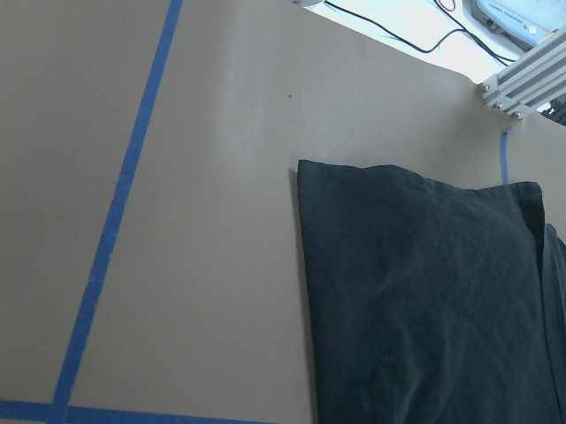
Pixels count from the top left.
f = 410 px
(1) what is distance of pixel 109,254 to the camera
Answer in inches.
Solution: 11.3 inches.
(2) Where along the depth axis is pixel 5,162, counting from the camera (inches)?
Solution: 11.0 inches.
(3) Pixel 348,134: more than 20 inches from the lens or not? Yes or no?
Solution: No.
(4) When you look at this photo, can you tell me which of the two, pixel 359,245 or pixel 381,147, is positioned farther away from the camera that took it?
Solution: Pixel 381,147.
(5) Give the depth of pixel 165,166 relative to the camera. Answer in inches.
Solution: 12.7 inches.
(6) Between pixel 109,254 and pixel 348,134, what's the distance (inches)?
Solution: 9.7 inches.
